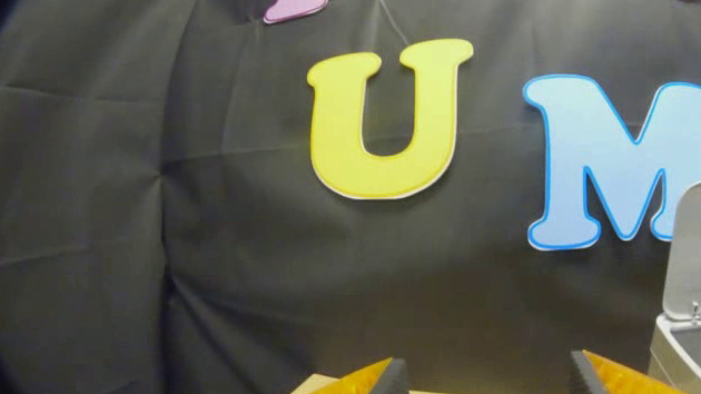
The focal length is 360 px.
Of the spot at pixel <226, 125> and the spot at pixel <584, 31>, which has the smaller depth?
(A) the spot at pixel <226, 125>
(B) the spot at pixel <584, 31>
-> B
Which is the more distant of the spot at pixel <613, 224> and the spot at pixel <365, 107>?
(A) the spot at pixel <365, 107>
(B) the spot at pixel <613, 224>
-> A
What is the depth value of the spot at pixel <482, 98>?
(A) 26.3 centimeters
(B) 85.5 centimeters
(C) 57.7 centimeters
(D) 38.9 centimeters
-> C
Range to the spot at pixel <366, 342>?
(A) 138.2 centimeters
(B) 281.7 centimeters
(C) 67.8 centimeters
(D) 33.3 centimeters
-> C
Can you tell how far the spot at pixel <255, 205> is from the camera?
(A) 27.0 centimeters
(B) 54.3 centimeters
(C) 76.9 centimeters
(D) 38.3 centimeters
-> C
